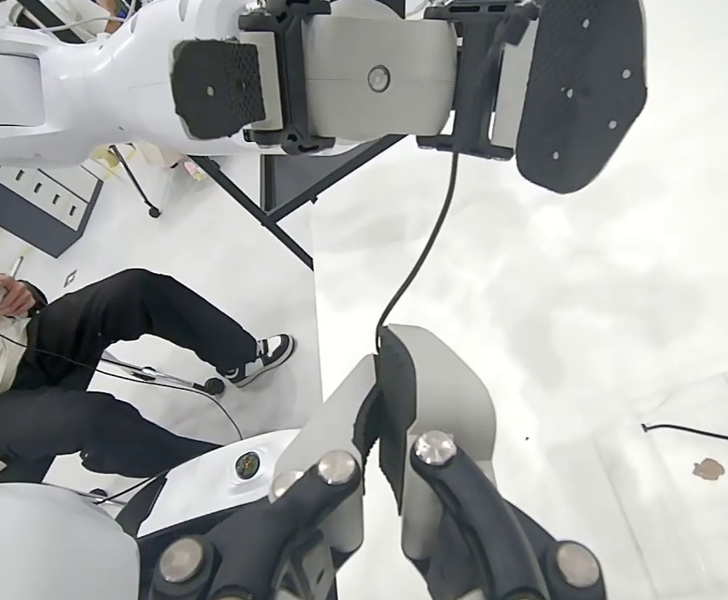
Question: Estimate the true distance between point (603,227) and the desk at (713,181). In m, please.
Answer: Around 0.080 m

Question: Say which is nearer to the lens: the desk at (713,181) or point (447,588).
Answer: Point (447,588)

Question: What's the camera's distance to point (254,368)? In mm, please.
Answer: Around 1198 mm

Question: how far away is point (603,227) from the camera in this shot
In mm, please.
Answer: Around 297 mm

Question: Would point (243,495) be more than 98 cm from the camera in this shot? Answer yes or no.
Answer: No

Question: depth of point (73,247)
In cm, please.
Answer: Around 296.1 cm

